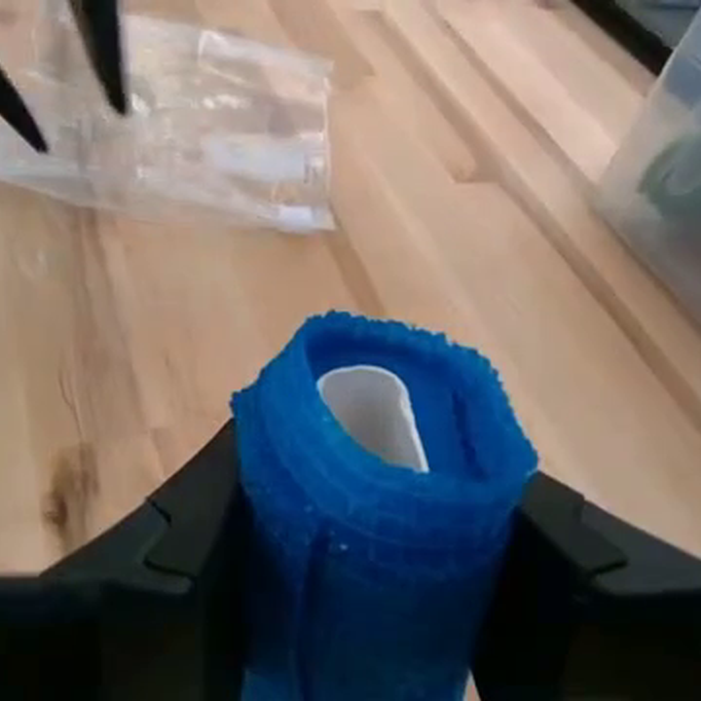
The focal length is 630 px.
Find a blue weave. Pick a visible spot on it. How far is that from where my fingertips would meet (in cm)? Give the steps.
Where the fingertips would meet: at (349, 455), depth ≈ 10.9 cm
Blue weave: at (376, 548), depth ≈ 7.0 cm
Forward = object depth − fingertip depth = 7.0 − 10.9 = -3.9 cm
Right of the fingertips ≈ -0.1 cm
Down from the fingertips ≈ 0.4 cm
Distance = √(forward² + right² + down²) = √((-3.9)² + (-0.1)² + 0.4²) = 3.9 cm
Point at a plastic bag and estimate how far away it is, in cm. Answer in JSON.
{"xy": [217, 148], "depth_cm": 31.4}
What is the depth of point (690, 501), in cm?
23.8
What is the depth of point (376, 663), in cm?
7.7
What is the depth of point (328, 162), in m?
0.324
